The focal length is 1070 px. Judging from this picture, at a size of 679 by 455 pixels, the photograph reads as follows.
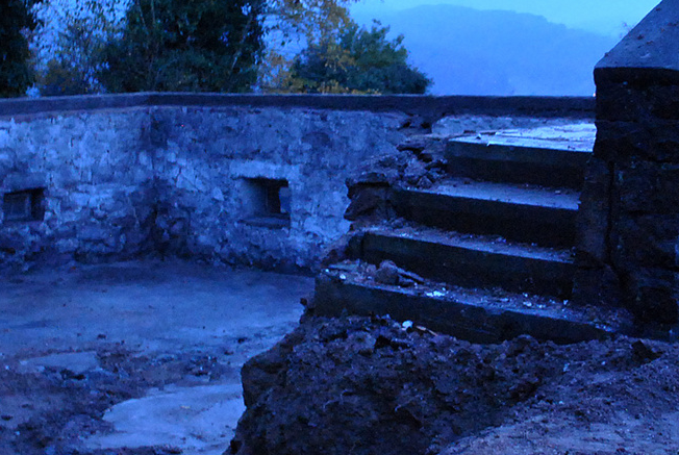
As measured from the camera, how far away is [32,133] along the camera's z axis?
34.4 feet

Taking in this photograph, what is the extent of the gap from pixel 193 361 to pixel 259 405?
359cm

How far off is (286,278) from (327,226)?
0.71 m

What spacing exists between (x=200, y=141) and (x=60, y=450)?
558 centimetres

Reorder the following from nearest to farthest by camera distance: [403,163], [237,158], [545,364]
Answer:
[545,364], [403,163], [237,158]

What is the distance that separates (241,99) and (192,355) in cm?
359

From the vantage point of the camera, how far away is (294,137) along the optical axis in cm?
1041

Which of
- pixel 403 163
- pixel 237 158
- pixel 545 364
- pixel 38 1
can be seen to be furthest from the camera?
pixel 38 1

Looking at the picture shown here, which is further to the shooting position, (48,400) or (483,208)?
(48,400)

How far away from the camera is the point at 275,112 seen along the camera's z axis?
414 inches

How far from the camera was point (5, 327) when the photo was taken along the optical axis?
28.8ft

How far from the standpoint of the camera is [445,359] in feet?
12.5

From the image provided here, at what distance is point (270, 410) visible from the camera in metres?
4.20

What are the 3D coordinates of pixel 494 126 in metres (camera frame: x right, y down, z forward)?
(1.00, -0.66, 6.90)

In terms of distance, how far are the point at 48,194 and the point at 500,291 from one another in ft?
24.1

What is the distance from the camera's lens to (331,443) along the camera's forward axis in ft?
12.7

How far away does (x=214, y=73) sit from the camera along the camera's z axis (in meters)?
15.8

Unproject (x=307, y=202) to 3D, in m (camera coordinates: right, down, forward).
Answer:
(-0.30, -0.25, 10.42)

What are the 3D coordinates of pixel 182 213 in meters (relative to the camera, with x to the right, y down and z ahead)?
(-1.66, -0.15, 11.48)

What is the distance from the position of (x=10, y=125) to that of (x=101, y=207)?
1.32 m

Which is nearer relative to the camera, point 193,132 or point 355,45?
point 193,132

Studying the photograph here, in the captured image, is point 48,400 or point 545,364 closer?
point 545,364

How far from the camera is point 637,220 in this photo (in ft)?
12.5
